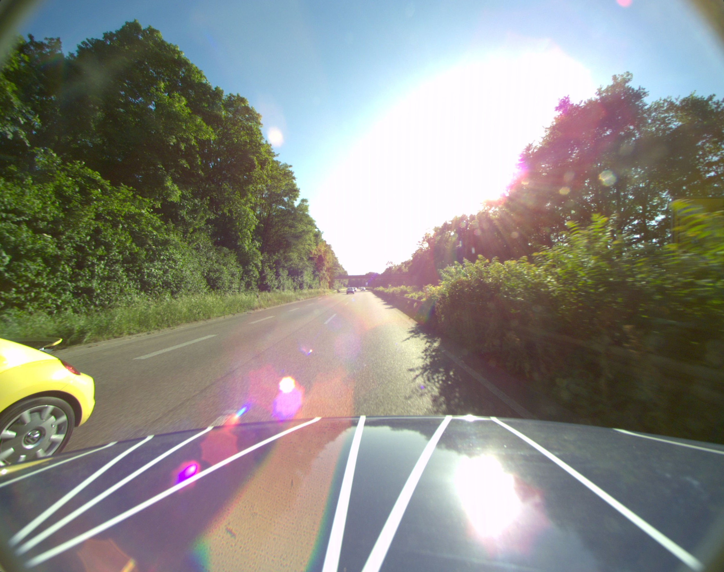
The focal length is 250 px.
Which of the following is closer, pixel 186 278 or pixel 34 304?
pixel 34 304

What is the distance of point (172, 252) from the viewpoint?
14.8 meters

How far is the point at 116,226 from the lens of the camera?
12541 mm

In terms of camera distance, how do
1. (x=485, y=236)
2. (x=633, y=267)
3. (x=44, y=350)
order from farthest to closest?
1. (x=485, y=236)
2. (x=44, y=350)
3. (x=633, y=267)

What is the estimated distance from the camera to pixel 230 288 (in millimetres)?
21702

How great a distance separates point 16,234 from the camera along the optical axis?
7.62m

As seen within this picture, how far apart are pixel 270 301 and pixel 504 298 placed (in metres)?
22.4

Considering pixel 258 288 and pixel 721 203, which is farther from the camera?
pixel 258 288

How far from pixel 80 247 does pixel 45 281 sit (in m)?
1.81

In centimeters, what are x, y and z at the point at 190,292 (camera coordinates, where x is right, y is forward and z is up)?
(-1125, 1659, -23)

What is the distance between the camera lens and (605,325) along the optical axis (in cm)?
298

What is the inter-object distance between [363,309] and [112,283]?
44.8 feet

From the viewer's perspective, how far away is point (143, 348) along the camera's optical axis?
7.83 m

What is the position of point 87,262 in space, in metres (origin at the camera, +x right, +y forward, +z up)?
(-10.66, 9.80, 1.00)

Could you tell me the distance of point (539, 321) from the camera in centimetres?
381

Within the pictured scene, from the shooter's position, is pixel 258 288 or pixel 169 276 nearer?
pixel 169 276

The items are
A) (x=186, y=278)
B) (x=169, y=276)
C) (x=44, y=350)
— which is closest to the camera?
(x=44, y=350)

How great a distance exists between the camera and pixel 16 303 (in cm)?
787

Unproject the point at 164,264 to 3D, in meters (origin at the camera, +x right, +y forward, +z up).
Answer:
(-10.91, 13.92, 1.30)

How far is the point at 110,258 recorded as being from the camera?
421 inches

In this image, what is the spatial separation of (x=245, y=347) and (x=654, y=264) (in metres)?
8.36

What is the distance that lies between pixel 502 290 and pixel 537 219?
26465 mm

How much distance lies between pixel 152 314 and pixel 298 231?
29.7m
